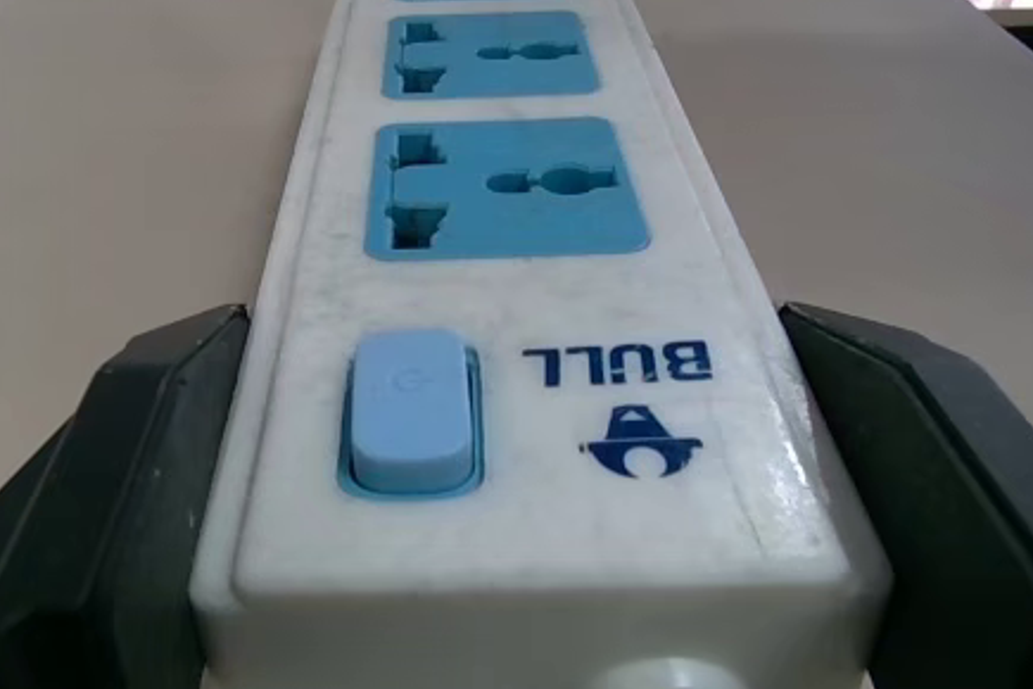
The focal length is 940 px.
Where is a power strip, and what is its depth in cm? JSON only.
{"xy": [537, 516], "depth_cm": 7.7}
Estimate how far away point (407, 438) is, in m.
0.080
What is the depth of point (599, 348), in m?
0.093
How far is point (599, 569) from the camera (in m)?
0.073
